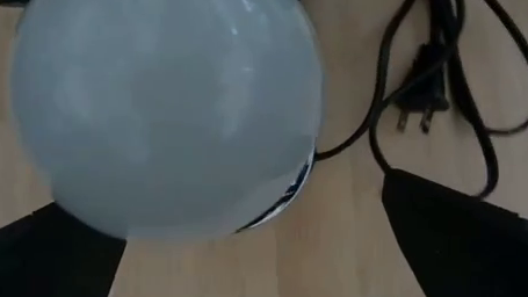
Operator: After rotating the frame by 180°, which direction from the bulb at x=165, y=80, left or right, would you look to find the plug at x=422, y=100?
Robot: left
Operator: If I push the plug at x=422, y=100 from its left side, will it move toward the centre or away from the centre of the photo?
Robot: away from the centre
